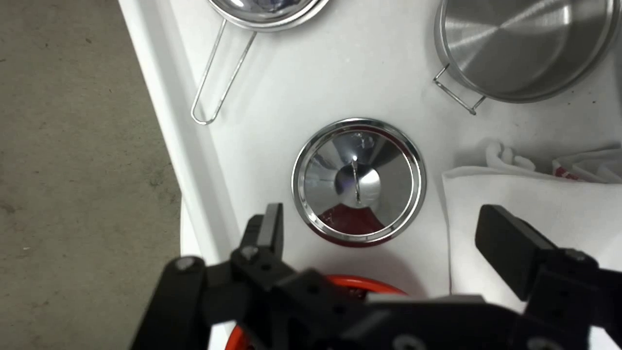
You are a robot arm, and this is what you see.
Give me the range from the camera to the silver lid seen at (359, 170). Report lengths in cm. A rough figure will do.
around 27 cm
I need the width of the silver lid seen at (359, 170). Report lengths in cm. A rough figure will do.
around 10 cm
